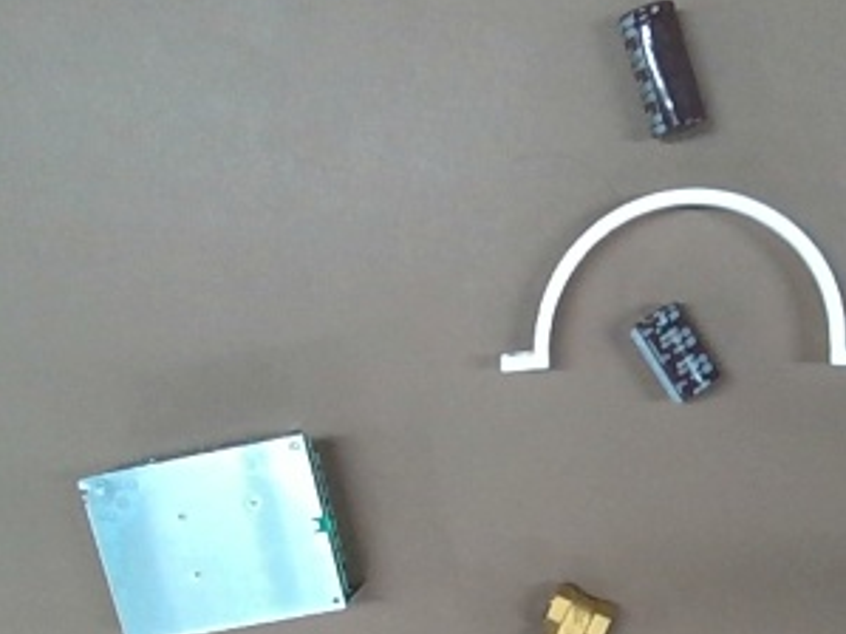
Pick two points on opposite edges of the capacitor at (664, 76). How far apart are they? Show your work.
Real size ≈ 6.4 cm
Opposite edges: (643, 7), (683, 134)
Size in pixels = √((683 - 643)² + (134 - 7)²) = 133 px
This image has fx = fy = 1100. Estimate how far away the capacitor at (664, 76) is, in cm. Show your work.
Distance = focal length × real size / size in pixels = 1100 × 6.4 / 133 = 52.9 cm
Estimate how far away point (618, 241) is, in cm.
58.5
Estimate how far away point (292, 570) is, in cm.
59.6
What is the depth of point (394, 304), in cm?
60.0
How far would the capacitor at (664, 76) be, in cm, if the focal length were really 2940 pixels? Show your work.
Distance = focal length × real size / size in pixels = 2940 × 6.4 / 133 = 141.5 cm
